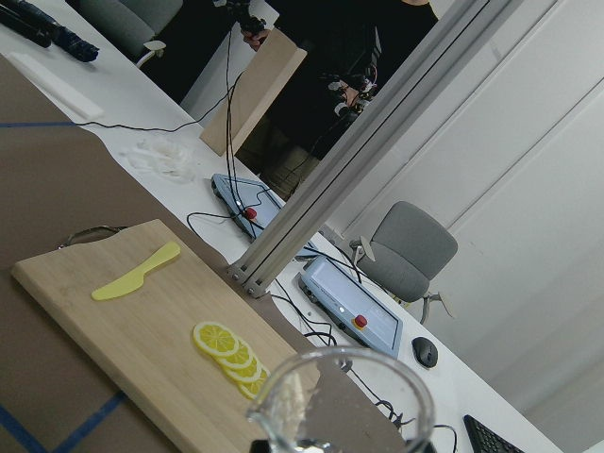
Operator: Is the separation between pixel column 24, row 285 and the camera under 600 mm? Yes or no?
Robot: yes
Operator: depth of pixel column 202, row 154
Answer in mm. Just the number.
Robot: 1263
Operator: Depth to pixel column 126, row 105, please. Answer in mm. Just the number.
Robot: 1179
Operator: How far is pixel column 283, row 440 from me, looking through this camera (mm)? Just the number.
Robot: 139
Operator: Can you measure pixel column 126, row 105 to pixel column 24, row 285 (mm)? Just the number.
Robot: 858
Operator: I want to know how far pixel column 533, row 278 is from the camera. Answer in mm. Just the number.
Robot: 2437
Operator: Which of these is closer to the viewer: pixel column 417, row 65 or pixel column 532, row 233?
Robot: pixel column 417, row 65
